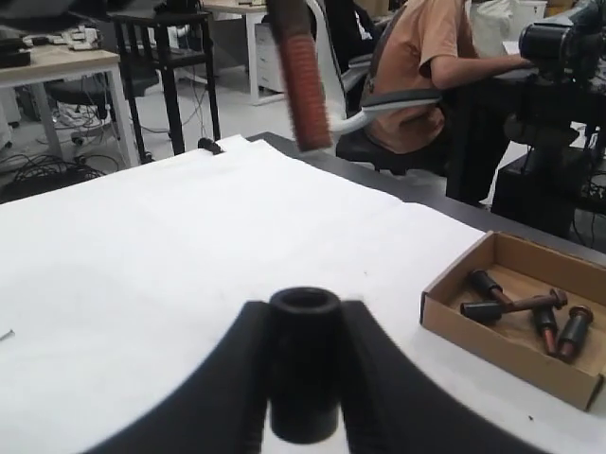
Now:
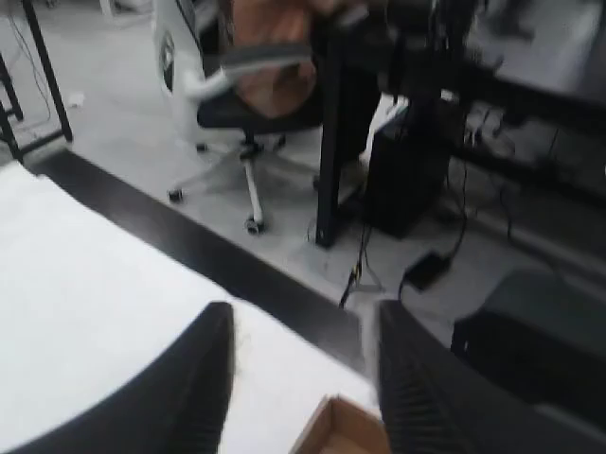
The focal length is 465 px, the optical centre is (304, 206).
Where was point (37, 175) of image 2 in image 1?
[252, 141]
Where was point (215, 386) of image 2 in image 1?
on the gripper
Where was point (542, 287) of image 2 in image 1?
out of view
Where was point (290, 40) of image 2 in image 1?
[425, 88]
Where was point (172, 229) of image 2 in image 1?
[352, 175]
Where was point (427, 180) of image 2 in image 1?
[550, 227]
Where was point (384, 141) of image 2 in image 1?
[508, 176]
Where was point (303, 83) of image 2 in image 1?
[432, 127]
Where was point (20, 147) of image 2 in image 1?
hidden
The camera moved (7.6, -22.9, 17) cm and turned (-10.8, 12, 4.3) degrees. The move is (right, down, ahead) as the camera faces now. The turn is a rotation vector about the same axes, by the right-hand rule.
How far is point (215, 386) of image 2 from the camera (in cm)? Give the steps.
Match in image 1: it moves with the camera, so can't triangulate
Depth ≈ 9.8 cm
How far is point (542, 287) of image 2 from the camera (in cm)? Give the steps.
Match in image 1: out of view, so can't triangulate
Depth ≈ 95.5 cm
